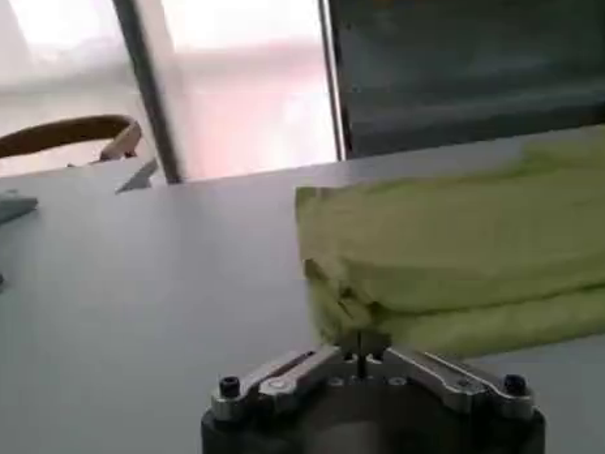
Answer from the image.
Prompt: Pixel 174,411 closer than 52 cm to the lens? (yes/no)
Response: Yes.

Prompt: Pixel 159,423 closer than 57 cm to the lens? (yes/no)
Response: Yes.

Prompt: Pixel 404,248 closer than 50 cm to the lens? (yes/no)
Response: Yes.

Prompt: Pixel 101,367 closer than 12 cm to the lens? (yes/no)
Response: No.

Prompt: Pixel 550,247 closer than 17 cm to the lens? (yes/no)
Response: No.

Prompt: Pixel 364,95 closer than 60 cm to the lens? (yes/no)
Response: No.

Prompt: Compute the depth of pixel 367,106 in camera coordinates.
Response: Roughly 122.3 cm.

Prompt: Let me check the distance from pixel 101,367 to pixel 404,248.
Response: Roughly 23.7 cm.

